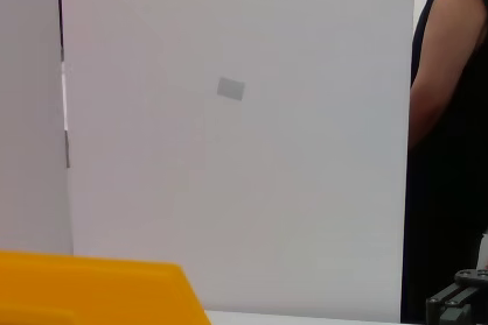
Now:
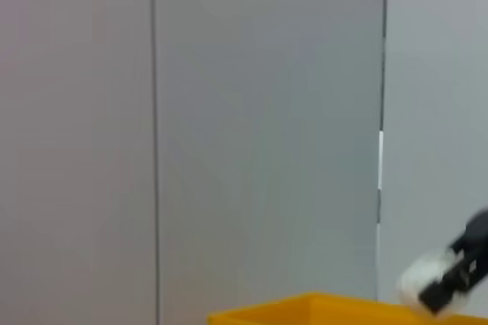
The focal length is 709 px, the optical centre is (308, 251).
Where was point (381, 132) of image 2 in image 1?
[62, 64]
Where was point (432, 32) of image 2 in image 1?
out of view
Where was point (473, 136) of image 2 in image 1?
[161, 72]
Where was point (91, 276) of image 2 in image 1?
out of view
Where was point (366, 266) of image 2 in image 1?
[55, 213]
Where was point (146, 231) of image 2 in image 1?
out of view
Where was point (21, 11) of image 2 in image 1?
out of view
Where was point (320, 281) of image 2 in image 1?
out of view
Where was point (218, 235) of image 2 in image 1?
out of view
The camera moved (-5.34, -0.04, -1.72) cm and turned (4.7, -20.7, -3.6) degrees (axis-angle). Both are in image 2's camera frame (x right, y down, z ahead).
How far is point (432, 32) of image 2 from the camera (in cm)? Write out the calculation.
Same point in image 1: out of view, so can't triangulate
Depth ≈ 88.3 cm
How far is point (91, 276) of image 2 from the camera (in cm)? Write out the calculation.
Same point in image 1: out of view, so can't triangulate
Depth ≈ 52.4 cm
